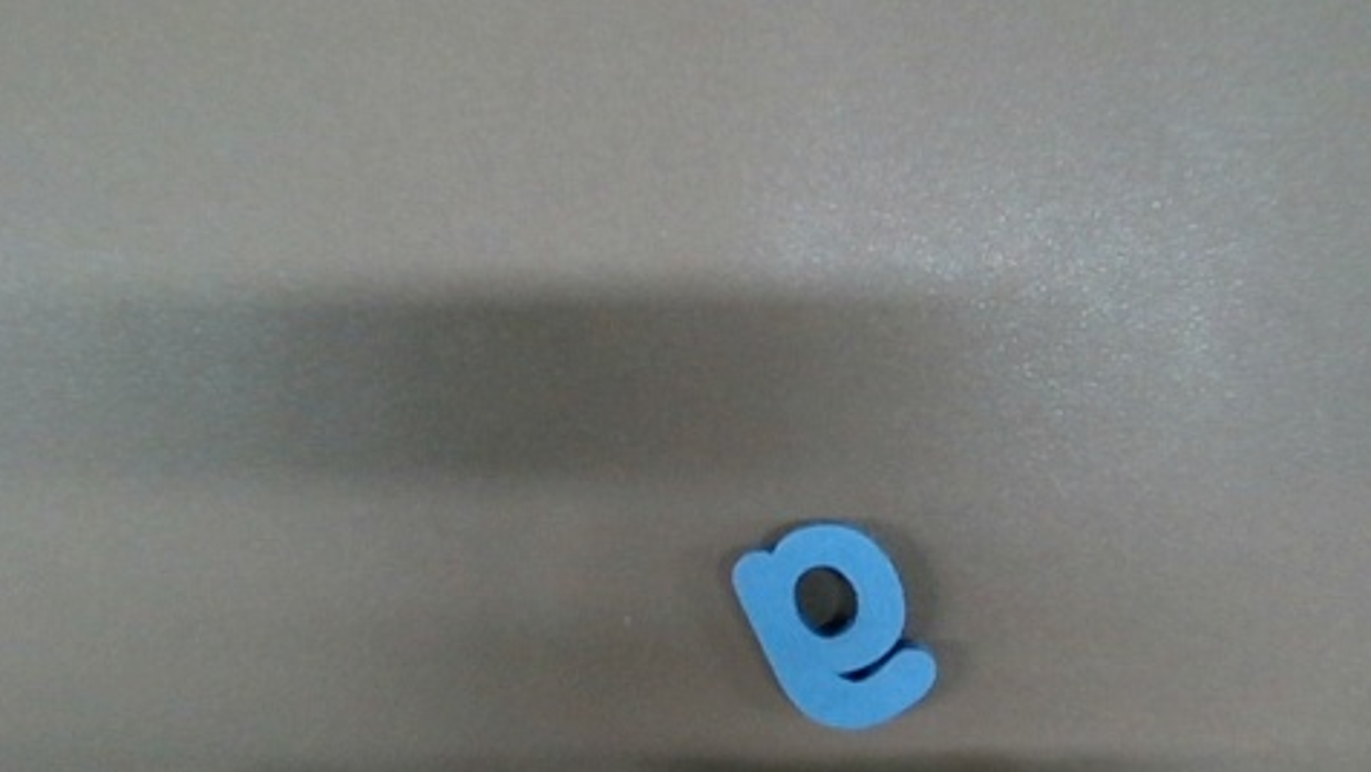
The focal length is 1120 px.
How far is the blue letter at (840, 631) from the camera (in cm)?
17.9
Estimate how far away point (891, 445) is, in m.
0.175
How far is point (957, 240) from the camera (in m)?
0.171
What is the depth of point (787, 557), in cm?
17.1
